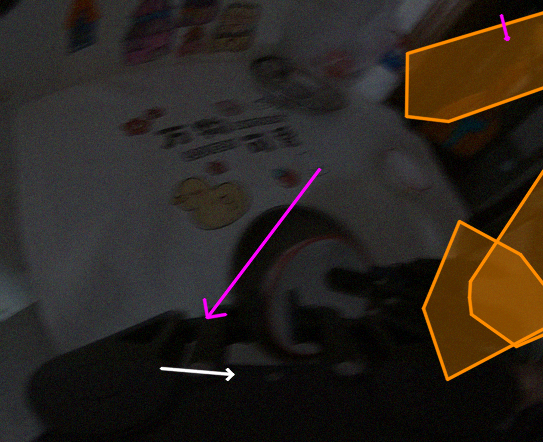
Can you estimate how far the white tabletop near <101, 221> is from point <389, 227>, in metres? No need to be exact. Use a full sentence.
Measured in 3D, the distance from point <389, 227> to the white tabletop near <101, 221> is 0.34m.
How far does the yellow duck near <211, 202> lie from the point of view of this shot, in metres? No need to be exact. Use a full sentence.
The yellow duck near <211, 202> has a depth from the camera of 0.23m.
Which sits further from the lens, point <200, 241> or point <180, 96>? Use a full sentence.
Of point <180, 96> and point <200, 241>, the one with the larger depth is point <180, 96>.
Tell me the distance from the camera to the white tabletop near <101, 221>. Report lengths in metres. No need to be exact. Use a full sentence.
The white tabletop near <101, 221> lies at roughly 0.18m from the camera.
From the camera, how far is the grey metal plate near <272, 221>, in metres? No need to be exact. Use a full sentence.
The grey metal plate near <272, 221> is at a depth of 0.19m.
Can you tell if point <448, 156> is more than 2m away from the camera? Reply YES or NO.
NO
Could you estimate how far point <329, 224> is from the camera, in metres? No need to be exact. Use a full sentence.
The camera is separated from point <329, 224> by 0.20m.
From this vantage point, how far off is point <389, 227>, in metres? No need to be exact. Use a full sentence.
In camera coordinates, point <389, 227> has a depth of 0.33m.
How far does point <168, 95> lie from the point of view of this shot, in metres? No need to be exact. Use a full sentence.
The photo places point <168, 95> at a depth of 0.27m.
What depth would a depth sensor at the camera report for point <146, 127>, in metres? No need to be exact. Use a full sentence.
Seen from the camera, point <146, 127> lies at a depth of 0.24m.
